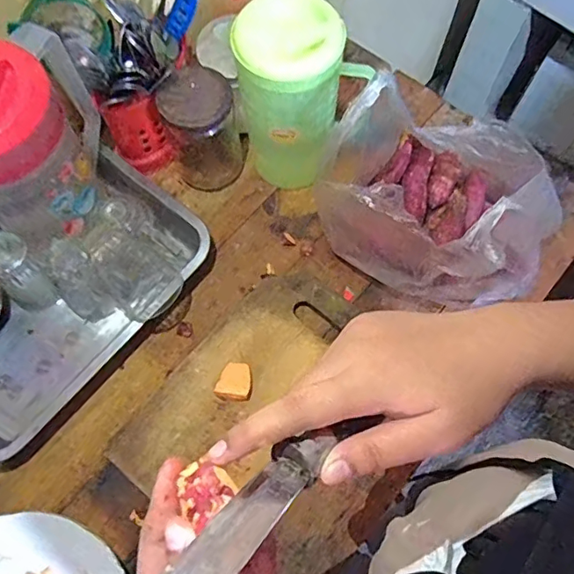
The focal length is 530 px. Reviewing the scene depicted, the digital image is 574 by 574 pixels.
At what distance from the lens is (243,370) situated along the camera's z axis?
1.884ft

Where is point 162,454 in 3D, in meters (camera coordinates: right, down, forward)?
(-0.130, 0.175, 0.545)

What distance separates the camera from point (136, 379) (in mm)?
596

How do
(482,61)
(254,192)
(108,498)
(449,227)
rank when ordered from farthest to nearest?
(482,61) → (254,192) → (449,227) → (108,498)

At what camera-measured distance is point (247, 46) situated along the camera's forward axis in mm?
518

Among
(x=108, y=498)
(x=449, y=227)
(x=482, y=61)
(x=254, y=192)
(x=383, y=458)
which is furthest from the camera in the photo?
(x=482, y=61)

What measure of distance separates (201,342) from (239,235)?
0.145 m

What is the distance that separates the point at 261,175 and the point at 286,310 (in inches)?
7.47

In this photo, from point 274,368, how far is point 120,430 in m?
0.178

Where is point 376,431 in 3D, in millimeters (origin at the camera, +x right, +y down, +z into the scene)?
(42, 68, 246)

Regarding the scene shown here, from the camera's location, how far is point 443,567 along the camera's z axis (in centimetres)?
35.1

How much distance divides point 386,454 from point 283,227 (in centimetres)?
45.6

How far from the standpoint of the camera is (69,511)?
0.536m

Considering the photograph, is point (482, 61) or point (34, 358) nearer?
point (34, 358)

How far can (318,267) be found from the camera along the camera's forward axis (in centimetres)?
64.0

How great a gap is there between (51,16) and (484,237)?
510mm

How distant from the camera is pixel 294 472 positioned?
24.4 cm

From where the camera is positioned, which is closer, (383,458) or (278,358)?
(383,458)

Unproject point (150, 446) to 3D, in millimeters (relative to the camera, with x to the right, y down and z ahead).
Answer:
(-143, 169, 550)

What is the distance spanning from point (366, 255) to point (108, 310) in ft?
1.012

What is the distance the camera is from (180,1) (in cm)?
57.0

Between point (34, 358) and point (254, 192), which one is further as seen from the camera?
point (254, 192)

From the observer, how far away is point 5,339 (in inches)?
24.25
